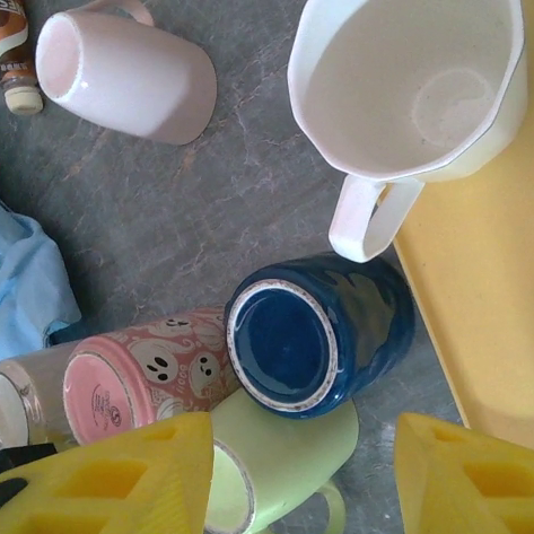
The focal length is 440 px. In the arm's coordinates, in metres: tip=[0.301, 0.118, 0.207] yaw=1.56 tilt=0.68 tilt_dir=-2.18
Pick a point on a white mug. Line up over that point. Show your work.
White mug: pixel (412, 90)
Where the gripper would land: (488, 302)
Offset right in the picture ≈ -0.039 m
Offset up in the picture ≈ 0.118 m
Picture right, in the arm's axes = (cos(yaw), sin(yaw)) = (cos(1.56), sin(1.56)) = (0.011, 1.000)
Picture up, in the arm's axes = (-sin(yaw), cos(yaw)) = (-1.000, 0.011)
Move = offset right × picture right + offset up × picture up = -0.039 × (0.011, 1.000) + 0.118 × (-1.000, 0.011) = (-0.118, -0.038) m
Goal = tip + move = (0.301, 0.118) + (-0.118, -0.038) = (0.183, 0.080) m
Length of the move = √((-0.118)² + (-0.038)²) = 0.124 m
Lined up to begin with (within 0.02 m)? 0.124 ≥ 0.02, so no
